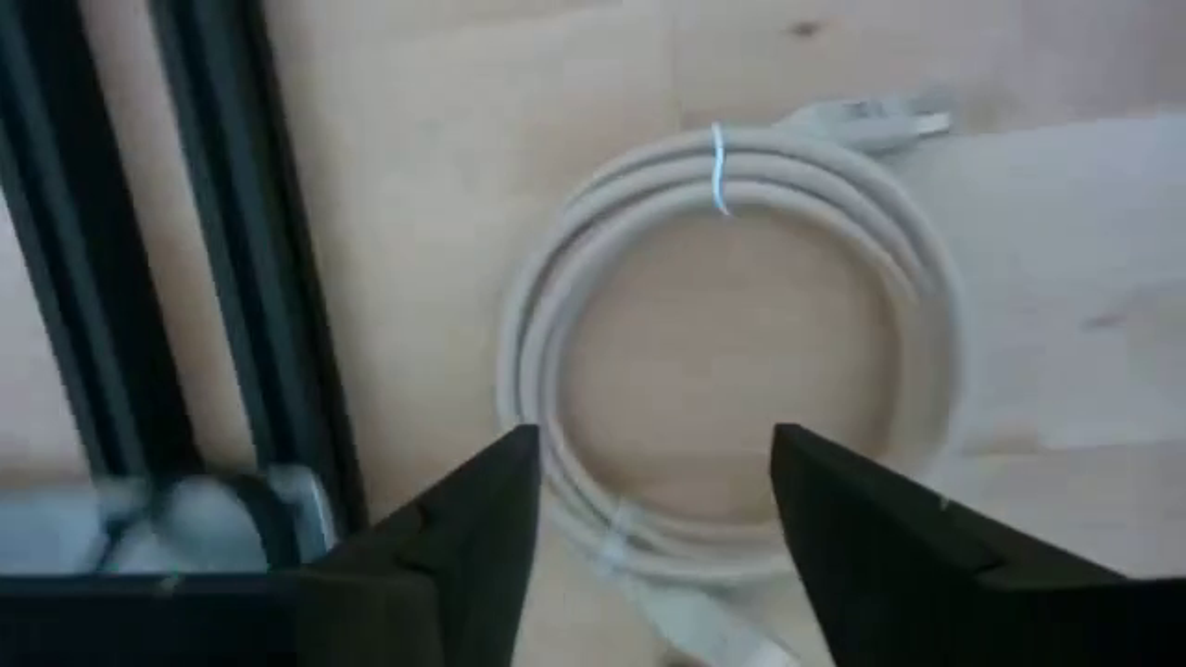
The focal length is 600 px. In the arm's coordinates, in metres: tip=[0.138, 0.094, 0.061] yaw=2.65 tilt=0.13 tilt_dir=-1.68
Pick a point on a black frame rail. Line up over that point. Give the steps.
Black frame rail: pixel (260, 239)
Where the gripper would land: (645, 350)
Gap right in the image ≈ -0.107 m
Gap up in the image ≈ 0.034 m
Image right, in the arm's axes = (cos(yaw), sin(yaw)) = (cos(2.65), sin(2.65)) = (-0.882, 0.472)
Image up, in the arm's axes = (-sin(yaw), cos(yaw)) = (-0.472, -0.882)
Move = gap right · image right + gap up · image up = -0.107 · (-0.882, 0.472) + 0.034 · (-0.472, -0.882) = (0.078, -0.080) m
Goal = tip + move = (0.138, 0.094) + (0.078, -0.080) = (0.216, 0.014) m
Distance to move = √(0.078² + (-0.080)²) = 0.112 m
Lined up already (within 0.02 m)? 0.112 ≥ 0.02, so no
